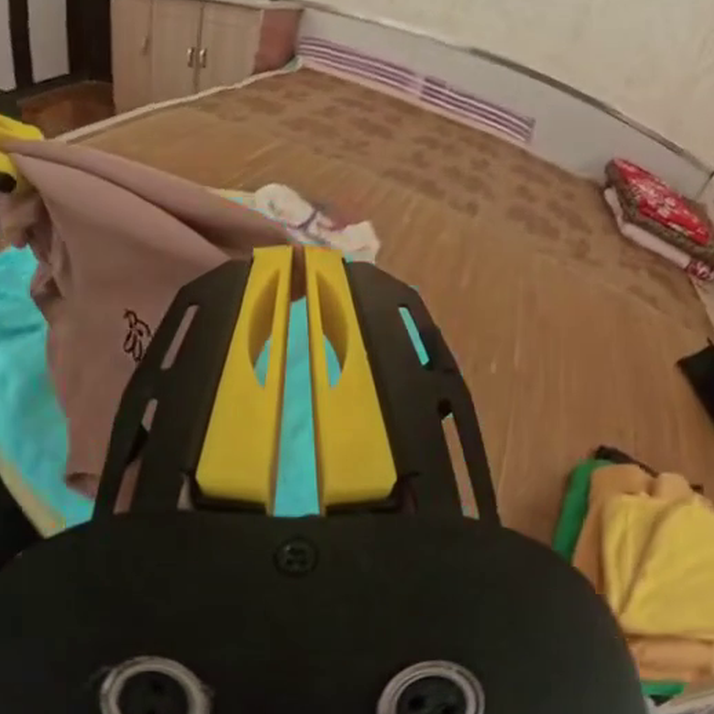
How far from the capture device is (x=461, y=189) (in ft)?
3.609

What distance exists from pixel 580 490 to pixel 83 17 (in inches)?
152.02

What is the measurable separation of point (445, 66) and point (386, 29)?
0.353 metres

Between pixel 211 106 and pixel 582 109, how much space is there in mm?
1650

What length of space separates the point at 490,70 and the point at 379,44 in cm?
56.9

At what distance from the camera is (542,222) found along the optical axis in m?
1.122

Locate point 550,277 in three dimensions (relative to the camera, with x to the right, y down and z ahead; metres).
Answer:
(0.509, -0.179, 0.932)

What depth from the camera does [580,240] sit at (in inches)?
44.39

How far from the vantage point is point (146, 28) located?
133.7 cm

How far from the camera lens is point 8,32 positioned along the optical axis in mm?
1244

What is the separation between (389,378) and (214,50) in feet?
6.834

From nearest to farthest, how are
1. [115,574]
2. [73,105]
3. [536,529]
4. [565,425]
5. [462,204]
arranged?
[115,574], [536,529], [565,425], [462,204], [73,105]

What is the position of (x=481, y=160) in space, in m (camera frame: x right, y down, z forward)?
(0.512, -0.726, 1.327)

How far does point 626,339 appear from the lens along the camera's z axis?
0.861 meters

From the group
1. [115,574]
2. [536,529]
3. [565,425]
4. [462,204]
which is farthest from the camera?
[462,204]

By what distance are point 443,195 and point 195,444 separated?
3.682 feet

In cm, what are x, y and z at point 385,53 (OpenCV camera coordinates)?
(19.9, -146.2, 149.5)

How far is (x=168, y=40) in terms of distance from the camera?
1374mm

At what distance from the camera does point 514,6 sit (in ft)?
3.826

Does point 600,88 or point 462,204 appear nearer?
point 462,204

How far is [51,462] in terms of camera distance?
0.337 meters

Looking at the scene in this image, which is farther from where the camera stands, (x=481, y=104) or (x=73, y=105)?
(x=73, y=105)

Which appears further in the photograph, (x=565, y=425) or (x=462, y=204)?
(x=462, y=204)
